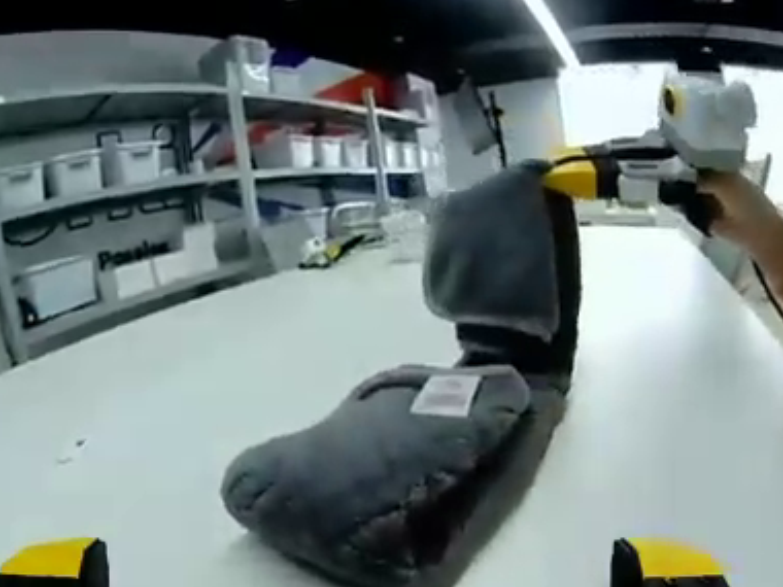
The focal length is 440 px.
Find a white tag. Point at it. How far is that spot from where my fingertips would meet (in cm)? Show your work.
Where the fingertips would meet: pixel (347, 523), depth ≈ 12.4 cm
White tag: pixel (446, 396), depth ≈ 22.7 cm
Ahead = object depth − fingertip depth = 22.7 − 12.4 = 10.3 cm
Right of the fingertips ≈ 5.0 cm
Down from the fingertips ≈ -2.9 cm
Total distance = √(ahead² + right² + down²) = √(10.3² + 5.0² + (-2.9)²) = 11.8 cm
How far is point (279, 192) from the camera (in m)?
3.547
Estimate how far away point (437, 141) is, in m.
4.730
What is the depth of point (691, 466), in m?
0.195
